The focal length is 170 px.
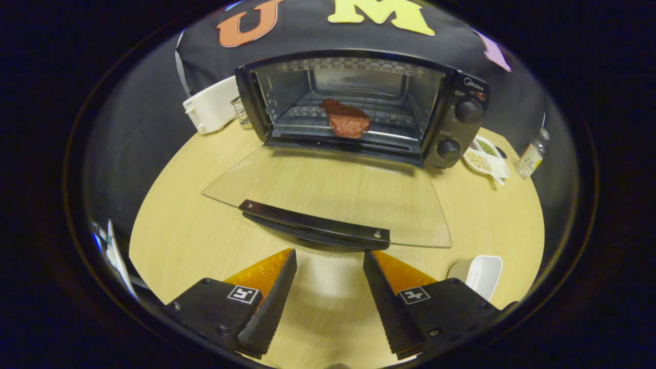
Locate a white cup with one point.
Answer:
(479, 274)

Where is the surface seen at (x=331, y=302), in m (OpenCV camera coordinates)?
(-0.001, 0.142, 0.135)

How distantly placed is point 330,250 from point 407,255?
0.302ft

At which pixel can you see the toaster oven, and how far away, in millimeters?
(359,104), 320 millimeters

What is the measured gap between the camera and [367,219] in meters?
0.203

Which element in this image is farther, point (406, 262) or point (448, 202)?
point (448, 202)

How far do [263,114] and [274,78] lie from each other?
8.1 cm

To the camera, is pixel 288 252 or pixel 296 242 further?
pixel 296 242

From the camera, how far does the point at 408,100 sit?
0.970ft

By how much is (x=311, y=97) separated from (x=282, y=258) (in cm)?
40.2

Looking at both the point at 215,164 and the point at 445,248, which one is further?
the point at 215,164

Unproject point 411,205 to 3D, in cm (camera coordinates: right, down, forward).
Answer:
(11.1, 3.0, 21.3)

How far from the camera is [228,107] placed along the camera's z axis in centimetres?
38.7

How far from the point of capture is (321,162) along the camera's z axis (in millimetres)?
282

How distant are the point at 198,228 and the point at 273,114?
264 mm

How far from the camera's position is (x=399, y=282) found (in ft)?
0.274

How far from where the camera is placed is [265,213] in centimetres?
15.9

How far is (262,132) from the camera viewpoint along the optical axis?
0.261m

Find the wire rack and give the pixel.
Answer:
(389, 120)

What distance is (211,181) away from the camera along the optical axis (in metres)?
0.268
